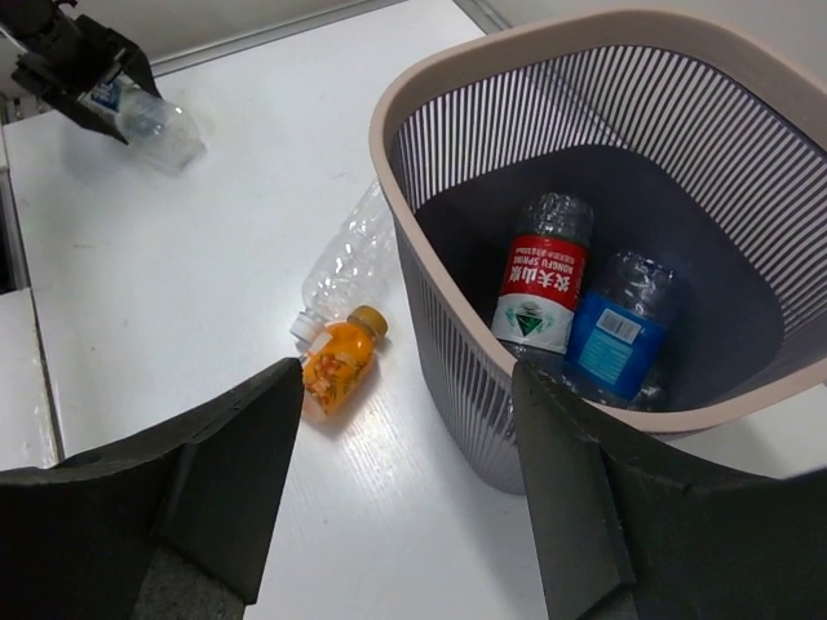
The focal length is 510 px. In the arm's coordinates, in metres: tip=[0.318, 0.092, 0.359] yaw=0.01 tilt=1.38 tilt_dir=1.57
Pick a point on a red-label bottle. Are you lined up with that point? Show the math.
Red-label bottle: at (540, 278)
Spot straight below the gripper: (406, 517)
Offset right in the image ≈ 0.104 m
Offset up in the image ≈ 0.161 m
Image right, in the arm's axes = (cos(yaw), sin(yaw)) = (cos(0.01), sin(0.01)) = (1.000, 0.010)
Image up, in the arm's axes = (-sin(yaw), cos(yaw)) = (-0.010, 1.000)
Move = offset right × image right + offset up × image up = 0.104 × (1.000, 0.010) + 0.161 × (-0.010, 1.000) = (0.102, 0.162) m
New position = tip + move = (0.318, 0.092) + (0.102, 0.162) = (0.420, 0.254) m
Distance to move = √(0.102² + 0.162²) = 0.191 m
Lined up (within 0.02 m)? 0.191 ≥ 0.02, so no
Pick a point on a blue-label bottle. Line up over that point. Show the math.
Blue-label bottle: at (618, 339)
Spot straight below the gripper: (406, 517)
Offset right in the image ≈ 0.165 m
Offset up in the image ≈ 0.117 m
Image right, in the arm's axes = (cos(yaw), sin(yaw)) = (cos(0.01), sin(0.01)) = (1.000, 0.010)
Image up, in the arm's axes = (-sin(yaw), cos(yaw)) = (-0.010, 1.000)
Move = offset right × image right + offset up × image up = 0.165 × (1.000, 0.010) + 0.117 × (-0.010, 1.000) = (0.164, 0.119) m
New position = tip + move = (0.318, 0.092) + (0.164, 0.119) = (0.482, 0.211) m
Distance to move = √(0.164² + 0.119²) = 0.203 m
Already lined up (within 0.02 m)? 0.203 ≥ 0.02, so no
